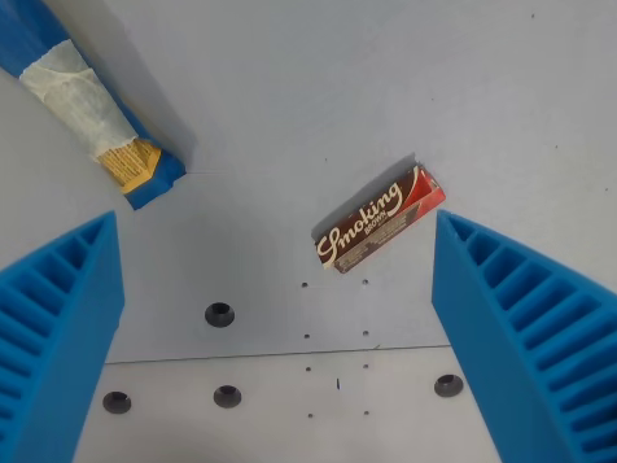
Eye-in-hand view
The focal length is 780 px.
grey table pixel ... (281, 75)
direct distance the point at (219, 112)–the point at (602, 86) ... 8.0 inches
pixel of the small red-and-brown packet ... (379, 223)
